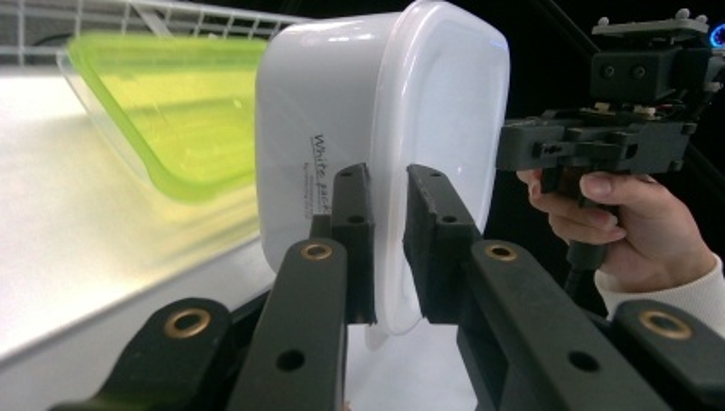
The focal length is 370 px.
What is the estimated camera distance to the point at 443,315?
3.52 inches

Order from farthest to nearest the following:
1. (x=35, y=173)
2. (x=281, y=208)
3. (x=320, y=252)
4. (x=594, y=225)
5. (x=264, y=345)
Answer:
(x=594, y=225) > (x=35, y=173) > (x=281, y=208) > (x=320, y=252) > (x=264, y=345)

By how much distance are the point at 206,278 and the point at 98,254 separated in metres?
0.056

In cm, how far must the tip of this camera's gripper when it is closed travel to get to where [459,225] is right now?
3.3

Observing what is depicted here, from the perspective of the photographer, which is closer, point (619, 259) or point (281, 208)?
point (281, 208)

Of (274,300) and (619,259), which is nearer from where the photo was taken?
(274,300)

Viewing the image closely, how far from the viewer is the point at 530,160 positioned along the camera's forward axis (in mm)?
196

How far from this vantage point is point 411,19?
0.365 feet

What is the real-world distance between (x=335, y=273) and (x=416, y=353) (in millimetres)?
500

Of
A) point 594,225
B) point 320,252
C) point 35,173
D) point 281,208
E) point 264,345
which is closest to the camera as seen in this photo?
point 264,345

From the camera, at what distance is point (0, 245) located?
167mm

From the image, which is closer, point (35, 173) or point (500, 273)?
point (500, 273)

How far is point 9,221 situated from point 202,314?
0.181 m

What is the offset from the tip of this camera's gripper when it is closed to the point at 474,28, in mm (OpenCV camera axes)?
(36, -75, 40)

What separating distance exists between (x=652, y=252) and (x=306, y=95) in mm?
245

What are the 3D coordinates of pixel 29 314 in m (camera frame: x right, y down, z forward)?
(-0.143, 0.047, 0.159)

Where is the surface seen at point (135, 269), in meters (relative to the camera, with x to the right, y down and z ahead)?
(-0.119, 0.033, 0.193)

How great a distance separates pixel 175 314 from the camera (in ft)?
0.197

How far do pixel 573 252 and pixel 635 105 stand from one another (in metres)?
0.102

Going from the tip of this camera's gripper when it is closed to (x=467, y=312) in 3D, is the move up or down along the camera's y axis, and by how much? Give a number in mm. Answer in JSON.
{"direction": "down", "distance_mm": 22}

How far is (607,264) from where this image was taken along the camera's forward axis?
0.263 m

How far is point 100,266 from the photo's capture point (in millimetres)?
185

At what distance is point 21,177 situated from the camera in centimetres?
18.8

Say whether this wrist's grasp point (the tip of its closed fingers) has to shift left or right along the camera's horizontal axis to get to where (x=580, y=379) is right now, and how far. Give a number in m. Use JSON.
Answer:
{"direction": "right", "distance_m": 0.018}

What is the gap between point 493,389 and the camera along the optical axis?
69 millimetres

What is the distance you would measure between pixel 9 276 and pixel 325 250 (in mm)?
171

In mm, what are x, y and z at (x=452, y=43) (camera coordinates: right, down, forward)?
(34, -61, 140)
